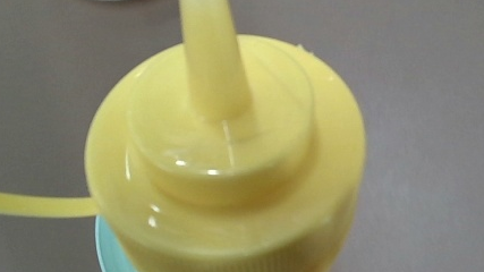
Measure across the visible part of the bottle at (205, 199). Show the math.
True span ≈ 6.3 cm
Edges: (137, 270), (332, 71)
Span in pixels = sqrt((332 - 137)^2 + (270 - 71)^2) = 279 px
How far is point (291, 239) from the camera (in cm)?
8.4
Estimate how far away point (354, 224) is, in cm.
38.8
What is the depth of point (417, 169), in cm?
38.6
